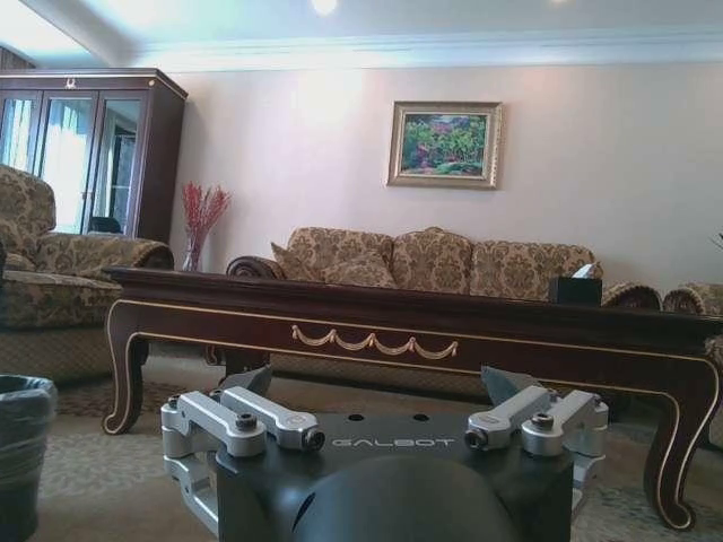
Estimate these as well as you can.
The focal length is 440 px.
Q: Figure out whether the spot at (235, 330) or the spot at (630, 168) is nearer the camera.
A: The spot at (235, 330).
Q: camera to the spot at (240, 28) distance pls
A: 3.49 m.
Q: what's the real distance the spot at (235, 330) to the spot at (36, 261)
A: 1.44 m.
